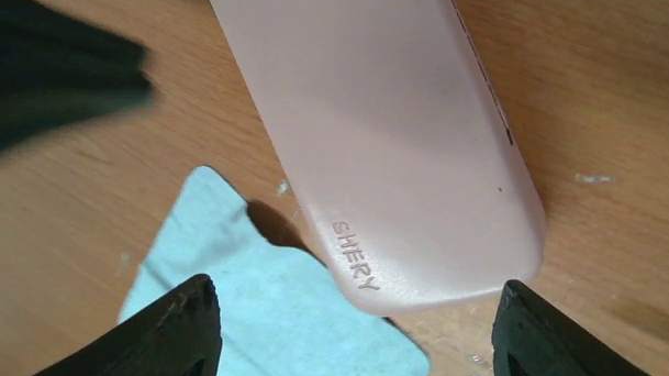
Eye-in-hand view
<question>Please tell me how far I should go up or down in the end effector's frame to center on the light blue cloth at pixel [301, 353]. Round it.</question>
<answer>Move the gripper 10 cm down.</answer>
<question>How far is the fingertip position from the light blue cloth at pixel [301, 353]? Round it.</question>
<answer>Close to 12 cm.</answer>
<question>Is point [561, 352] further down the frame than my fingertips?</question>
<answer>Yes.</answer>
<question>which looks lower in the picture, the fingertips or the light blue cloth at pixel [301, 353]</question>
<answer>In the picture, the light blue cloth at pixel [301, 353] appears lower than the fingertips.</answer>
